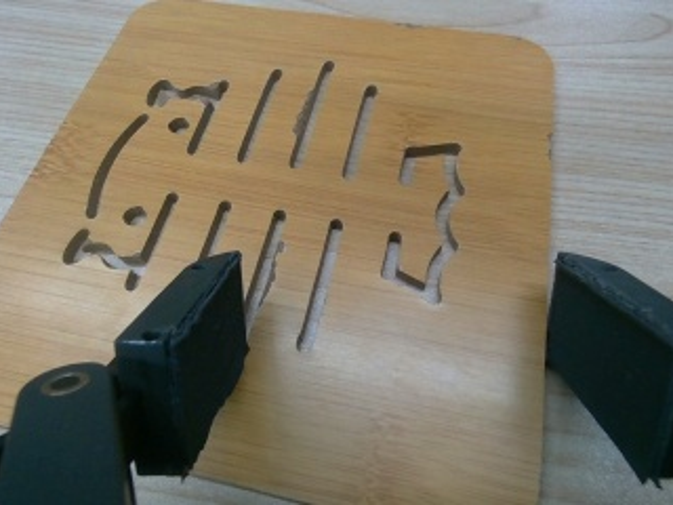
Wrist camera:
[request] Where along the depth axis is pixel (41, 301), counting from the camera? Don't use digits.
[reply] one hundred fourteen millimetres
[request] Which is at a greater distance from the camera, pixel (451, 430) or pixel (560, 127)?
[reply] pixel (560, 127)
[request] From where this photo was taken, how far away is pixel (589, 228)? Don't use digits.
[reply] one hundred fifteen millimetres
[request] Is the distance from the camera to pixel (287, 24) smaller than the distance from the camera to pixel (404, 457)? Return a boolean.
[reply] false
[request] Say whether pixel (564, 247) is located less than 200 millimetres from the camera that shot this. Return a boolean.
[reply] true
